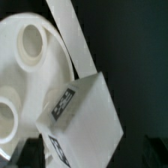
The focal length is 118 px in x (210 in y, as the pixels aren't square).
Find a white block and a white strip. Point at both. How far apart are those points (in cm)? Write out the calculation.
White block: pixel (86, 120), depth ≈ 7.7 cm
White strip: pixel (69, 34), depth ≈ 12.8 cm
Difference in the image plane ≈ 4.7 cm
Depth difference = 12.8 - 7.7 = 5.1 cm
Straight-line distance = √(difference in the image plane² + depth difference²) = √(4.7² + 5.1²) = 6.9 cm
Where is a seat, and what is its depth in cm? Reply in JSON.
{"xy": [19, 71], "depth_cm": 14.4}
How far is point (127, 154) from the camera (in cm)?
22.4
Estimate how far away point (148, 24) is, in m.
0.185
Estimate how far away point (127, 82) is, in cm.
19.5
